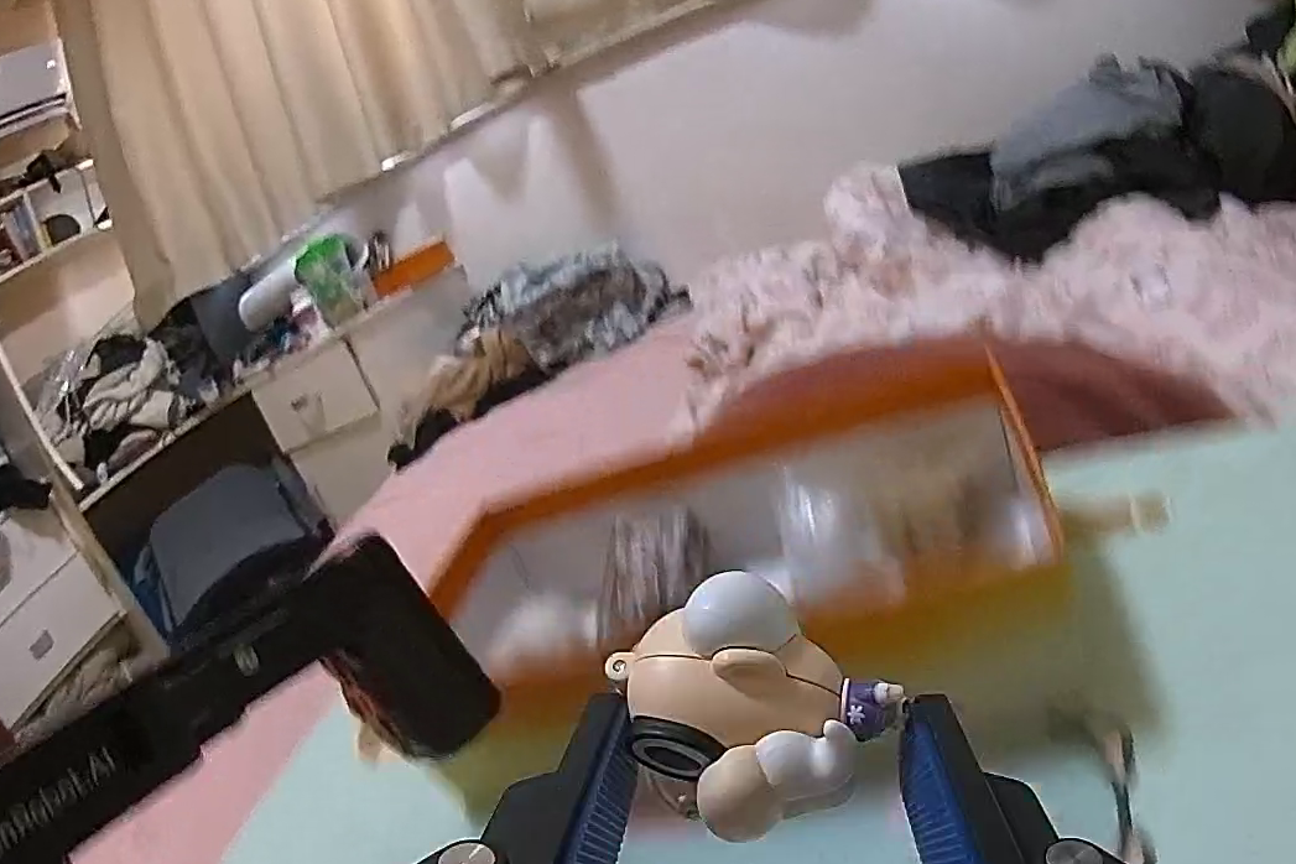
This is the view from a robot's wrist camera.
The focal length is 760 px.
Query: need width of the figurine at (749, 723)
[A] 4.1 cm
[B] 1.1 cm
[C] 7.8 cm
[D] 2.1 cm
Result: A
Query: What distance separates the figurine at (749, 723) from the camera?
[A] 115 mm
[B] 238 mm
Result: A
